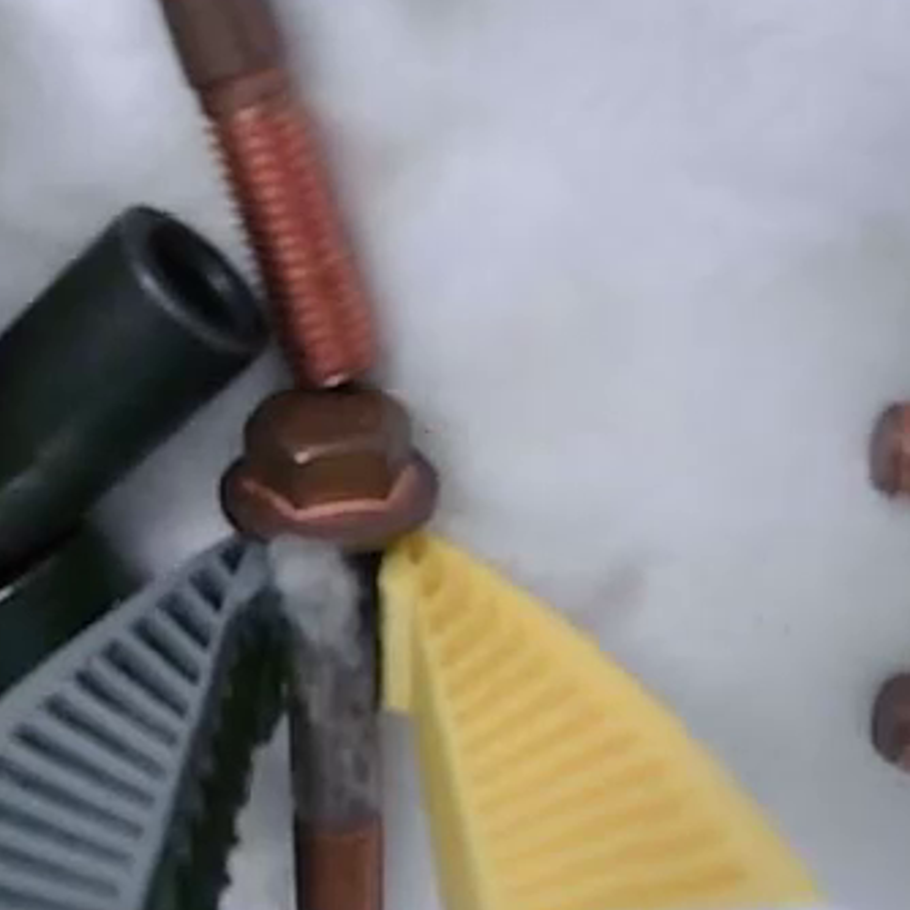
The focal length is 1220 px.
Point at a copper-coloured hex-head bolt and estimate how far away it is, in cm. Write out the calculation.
Pixel: (331, 469)
Edges: (230, 469), (434, 469)
Size in the image = 434 - 230 = 204 px
True size: about 2.0 cm
Depth = focal length * true size / size in the image = 1220 * 2.0 / 204 = 12.0 cm
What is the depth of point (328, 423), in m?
0.115
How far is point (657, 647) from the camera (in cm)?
13.8
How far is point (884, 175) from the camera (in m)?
0.120
